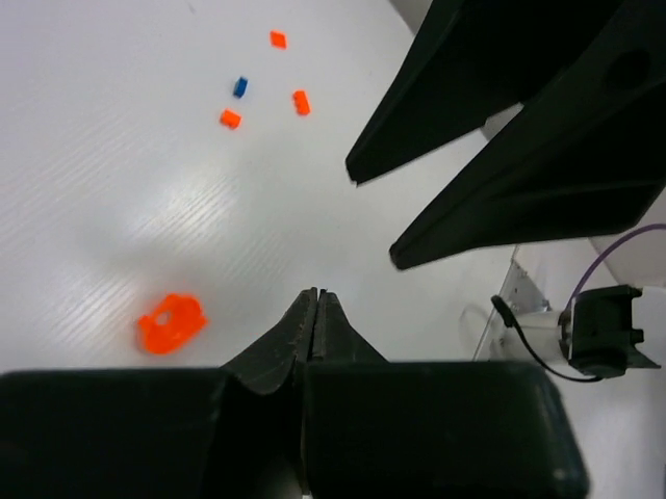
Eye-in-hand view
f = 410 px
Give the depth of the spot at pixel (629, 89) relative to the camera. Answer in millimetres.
87 mm.
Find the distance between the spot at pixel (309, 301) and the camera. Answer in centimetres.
13 cm.
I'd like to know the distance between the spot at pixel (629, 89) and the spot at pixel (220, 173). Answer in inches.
13 in.
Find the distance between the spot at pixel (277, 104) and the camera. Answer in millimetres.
406 mm.
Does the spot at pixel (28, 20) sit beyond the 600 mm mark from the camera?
No.
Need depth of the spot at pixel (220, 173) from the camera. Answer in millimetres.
357 mm.
